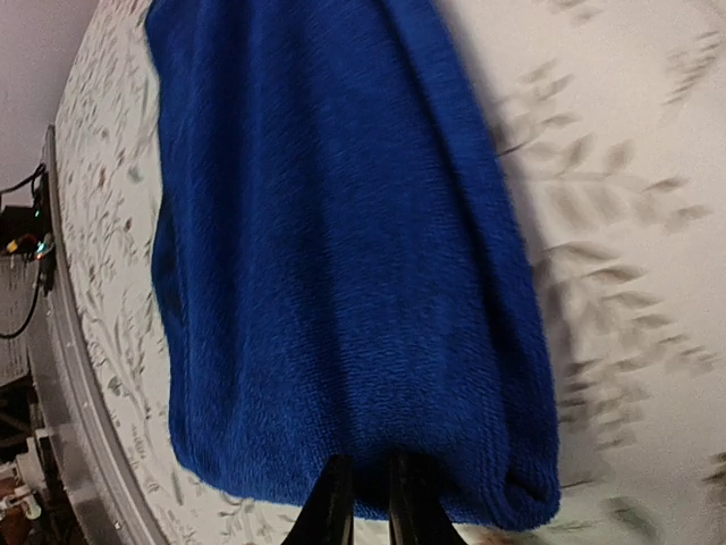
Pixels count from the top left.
Measured left/right from the fingertips, the blue towel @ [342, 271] sits 0.007 meters to the left.
Viewed through the wrist-mounted camera, the blue towel is displaced vertically from the gripper's boresight by 0.044 meters up.
Moving straight along its axis, the tool tip reaches the level of the blue towel after 0.027 meters.
